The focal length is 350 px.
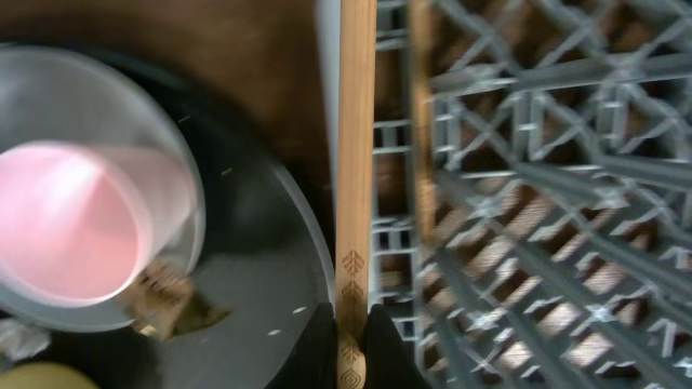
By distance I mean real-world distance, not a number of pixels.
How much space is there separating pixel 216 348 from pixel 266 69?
0.21 metres

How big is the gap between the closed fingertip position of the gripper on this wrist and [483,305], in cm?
9.6

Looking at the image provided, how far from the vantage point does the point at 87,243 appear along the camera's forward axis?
0.17 meters

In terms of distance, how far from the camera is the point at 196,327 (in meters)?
0.21

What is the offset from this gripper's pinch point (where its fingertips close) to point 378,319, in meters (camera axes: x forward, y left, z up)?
(-0.013, -0.009, 0.006)

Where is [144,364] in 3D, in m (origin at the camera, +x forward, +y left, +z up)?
(0.278, 0.159, -0.137)

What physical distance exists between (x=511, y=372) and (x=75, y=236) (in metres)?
0.30

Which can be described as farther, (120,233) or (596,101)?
(596,101)

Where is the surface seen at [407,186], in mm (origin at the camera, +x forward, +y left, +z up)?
(232, -42, 5)

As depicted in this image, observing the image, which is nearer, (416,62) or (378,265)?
(416,62)

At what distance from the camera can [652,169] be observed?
0.19 m

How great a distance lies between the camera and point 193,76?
228 mm

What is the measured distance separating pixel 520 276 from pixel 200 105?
24.9 cm

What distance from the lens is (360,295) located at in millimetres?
83

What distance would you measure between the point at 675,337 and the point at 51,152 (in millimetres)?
387

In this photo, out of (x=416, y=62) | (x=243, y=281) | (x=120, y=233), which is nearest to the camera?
(x=120, y=233)

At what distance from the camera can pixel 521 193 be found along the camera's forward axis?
238 millimetres

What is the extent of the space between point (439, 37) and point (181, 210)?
19.2cm

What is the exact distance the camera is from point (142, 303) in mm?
214

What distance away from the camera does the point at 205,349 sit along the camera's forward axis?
0.897ft

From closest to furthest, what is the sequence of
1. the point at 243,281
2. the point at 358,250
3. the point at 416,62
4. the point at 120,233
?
1. the point at 358,250
2. the point at 120,233
3. the point at 416,62
4. the point at 243,281

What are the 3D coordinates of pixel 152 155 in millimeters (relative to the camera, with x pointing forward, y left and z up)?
(209, 114, 23)

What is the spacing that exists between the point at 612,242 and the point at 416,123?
0.479ft

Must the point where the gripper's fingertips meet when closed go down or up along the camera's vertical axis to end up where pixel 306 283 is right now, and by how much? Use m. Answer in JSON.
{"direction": "down", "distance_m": 0.032}

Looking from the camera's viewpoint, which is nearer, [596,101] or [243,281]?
[596,101]

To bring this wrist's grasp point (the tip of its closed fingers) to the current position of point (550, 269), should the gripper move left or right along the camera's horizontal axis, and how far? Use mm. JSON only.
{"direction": "right", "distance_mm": 115}

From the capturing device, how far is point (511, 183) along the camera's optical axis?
0.723 feet
